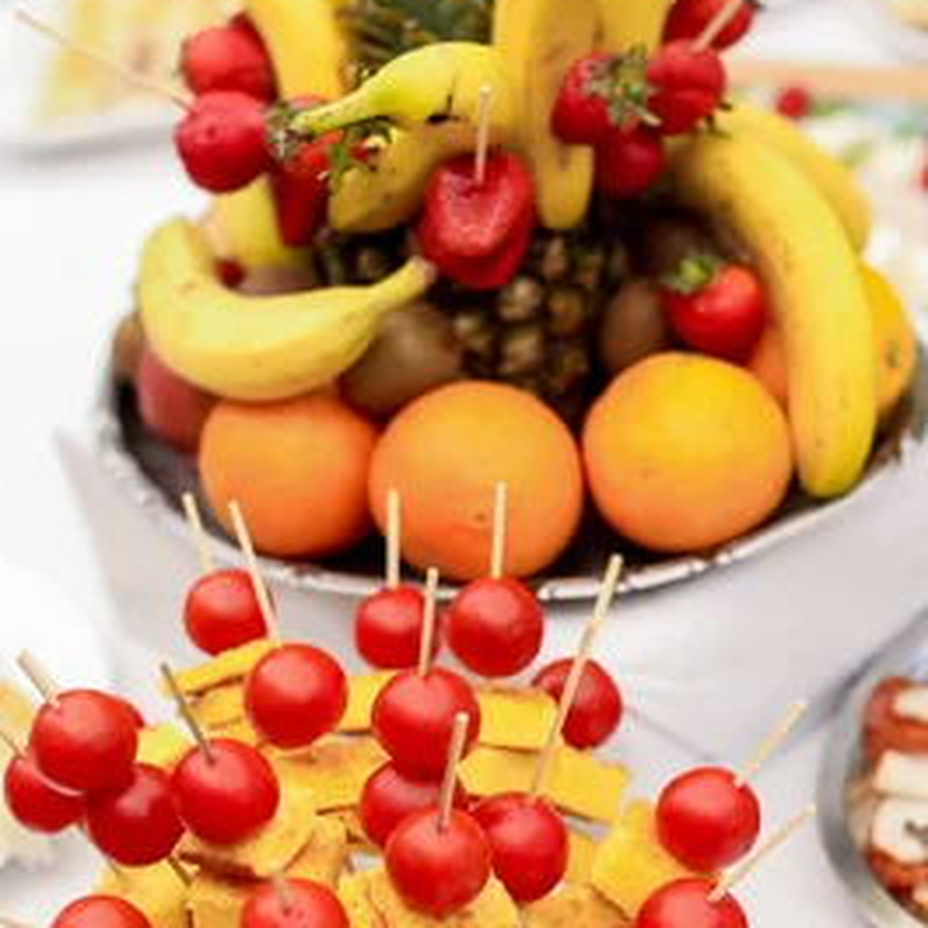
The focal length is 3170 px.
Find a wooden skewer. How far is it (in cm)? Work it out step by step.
Pixel: (576, 677)
Edge pixels: (530, 800), (618, 558)
Span in pixels = √((618 − 530)² + (800 − 558)²) = 258 px
True span ≈ 8.2 cm
Depth = focal length × true span ÷ span in pixels = 3170 × 8.2 ÷ 258 = 100.8 cm
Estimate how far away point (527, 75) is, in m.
1.178
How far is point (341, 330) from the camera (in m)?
1.182
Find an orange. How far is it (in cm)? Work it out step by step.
Pixel: (471, 471)
Edge pixels: (376, 456), (583, 502)
Span in pixels = √((583 − 376)² + (502 − 456)²) = 212 px
True span ≈ 7.9 cm
Depth = focal length × true span ÷ span in pixels = 3170 × 7.9 ÷ 212 = 118.1 cm
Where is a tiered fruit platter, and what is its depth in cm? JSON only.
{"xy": [495, 208], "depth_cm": 116.4}
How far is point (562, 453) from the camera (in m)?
1.193
